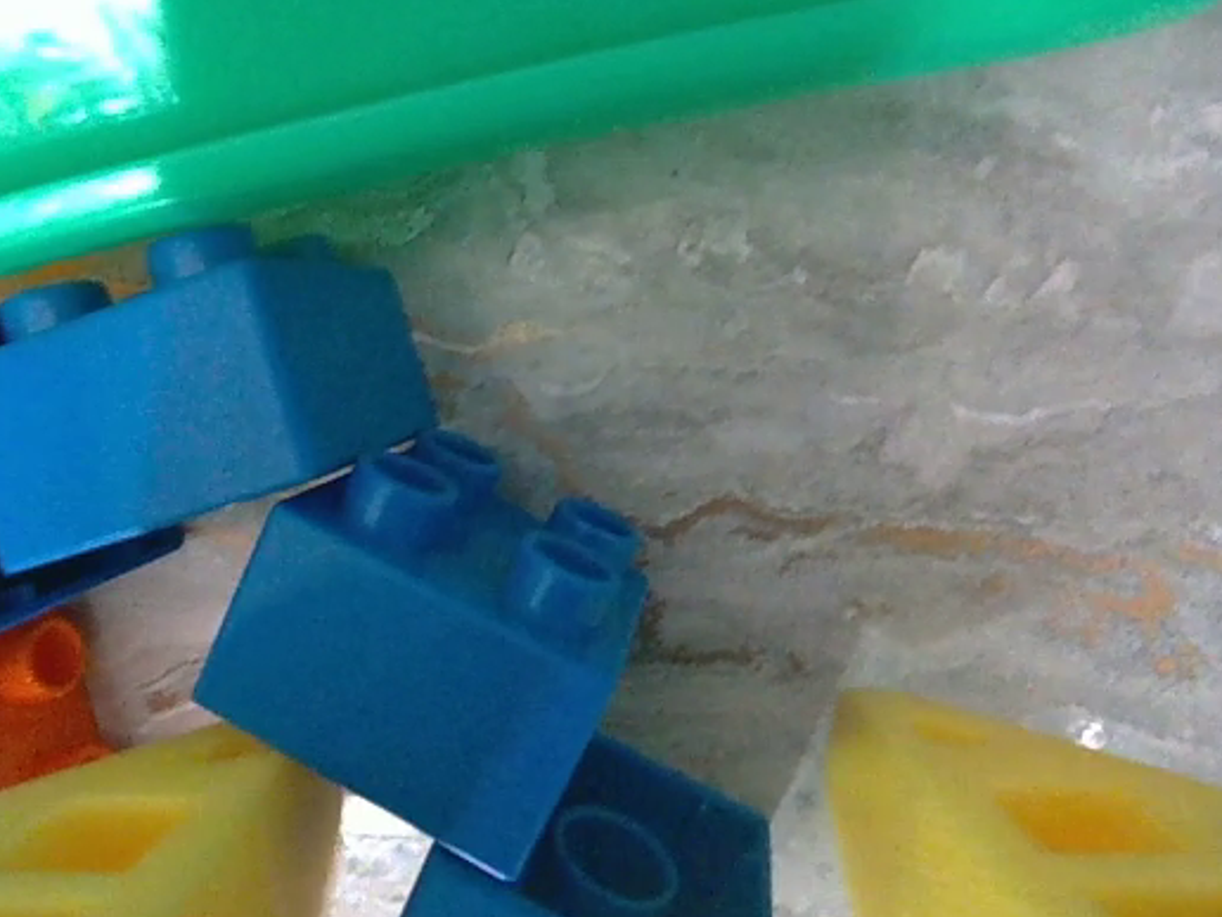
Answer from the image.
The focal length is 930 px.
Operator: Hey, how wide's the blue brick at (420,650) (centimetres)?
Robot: 3.0 centimetres
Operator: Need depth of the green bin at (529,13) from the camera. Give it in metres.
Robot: 0.062 metres
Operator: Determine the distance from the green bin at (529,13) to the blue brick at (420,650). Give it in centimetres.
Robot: 4.7 centimetres
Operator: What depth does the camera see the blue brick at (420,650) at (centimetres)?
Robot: 7.1 centimetres
